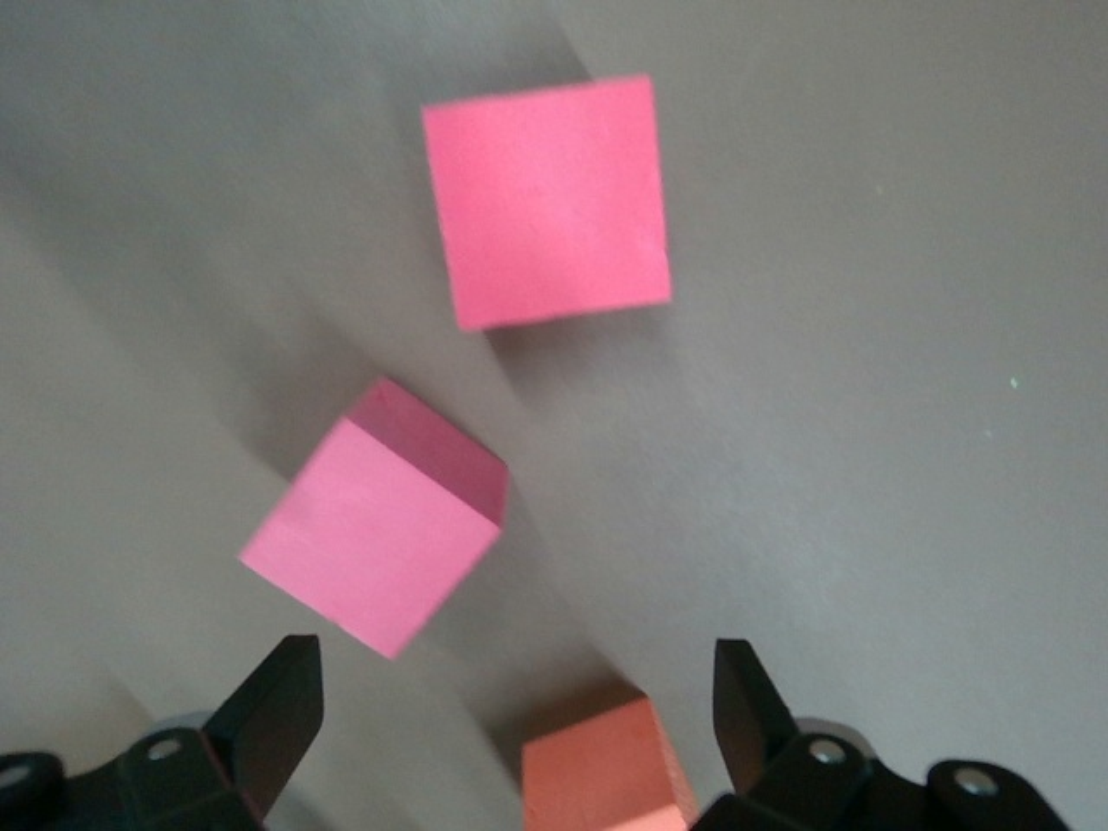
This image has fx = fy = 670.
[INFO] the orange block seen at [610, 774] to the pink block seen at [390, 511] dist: 148 millimetres.
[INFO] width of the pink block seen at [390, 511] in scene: 60 millimetres.
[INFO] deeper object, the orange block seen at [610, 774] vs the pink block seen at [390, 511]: The orange block.
